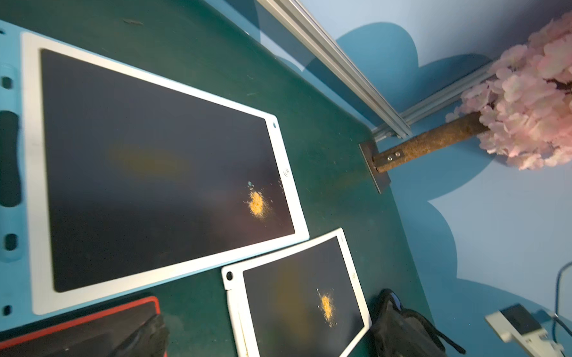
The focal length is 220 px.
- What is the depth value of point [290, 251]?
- 264 millimetres
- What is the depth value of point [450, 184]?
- 604 millimetres
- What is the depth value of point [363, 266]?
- 383 millimetres
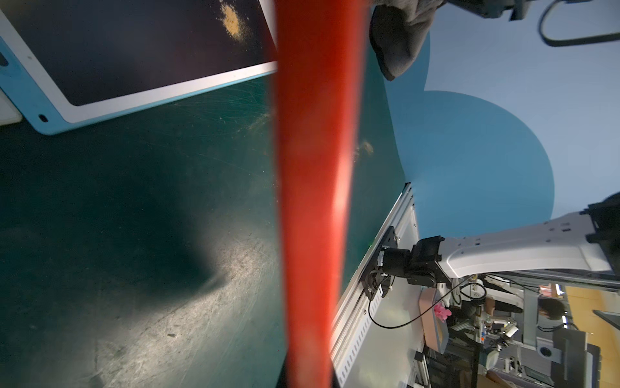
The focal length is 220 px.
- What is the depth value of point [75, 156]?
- 153 millimetres
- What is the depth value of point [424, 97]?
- 561 millimetres
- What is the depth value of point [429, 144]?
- 614 millimetres
